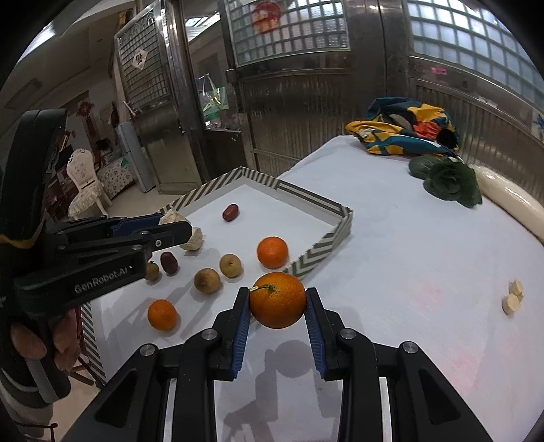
**Give me the depth of pixel (393, 111).**
44.1 centimetres

**Find the distance between pixel (204, 144) and the camera.**
172.7 centimetres

**Work out which of pixel (404, 219) and pixel (185, 131) is closer to the camera.**
pixel (404, 219)

**how far is it pixel (140, 322) to pixel (368, 342)**
23.1 centimetres

